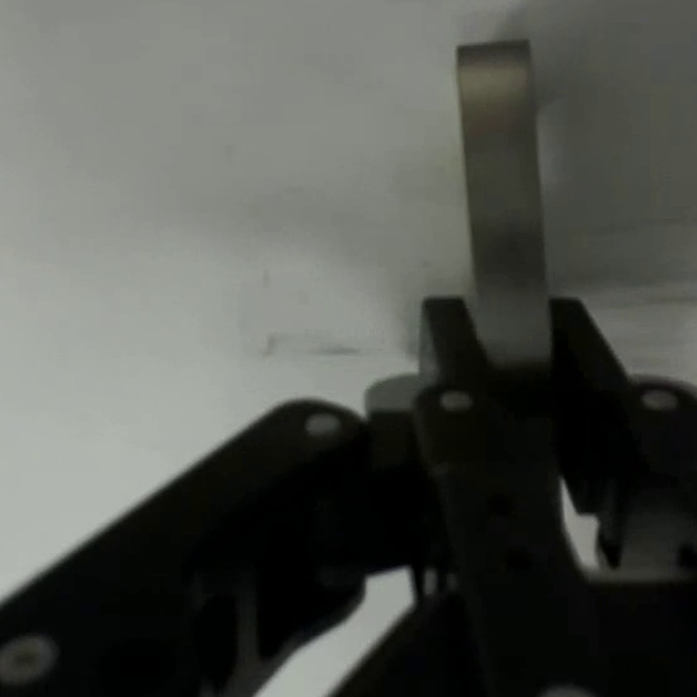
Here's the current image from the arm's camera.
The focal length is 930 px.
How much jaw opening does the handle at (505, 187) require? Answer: Close to 1.2 centimetres.
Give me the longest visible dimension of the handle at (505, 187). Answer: 5.1 centimetres or so.
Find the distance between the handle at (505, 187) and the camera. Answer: Its depth is about 14.9 centimetres.
